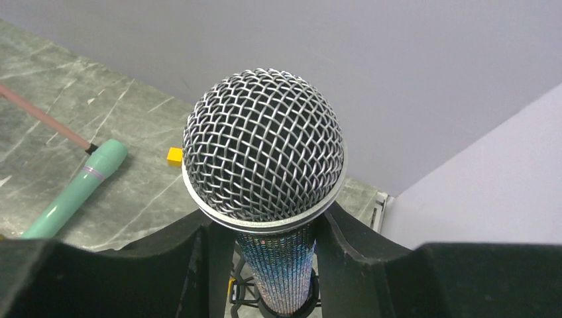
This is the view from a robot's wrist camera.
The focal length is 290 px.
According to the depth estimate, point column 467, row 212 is 38.1 cm from the camera.
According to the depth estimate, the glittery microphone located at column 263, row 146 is 7.1 cm from the camera.
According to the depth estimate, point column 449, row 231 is 40.2 cm from the camera.
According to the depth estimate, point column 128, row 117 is 56.2 cm from the camera.
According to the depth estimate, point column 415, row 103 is 41.9 cm from the camera.
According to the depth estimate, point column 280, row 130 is 7.2 cm from the camera.
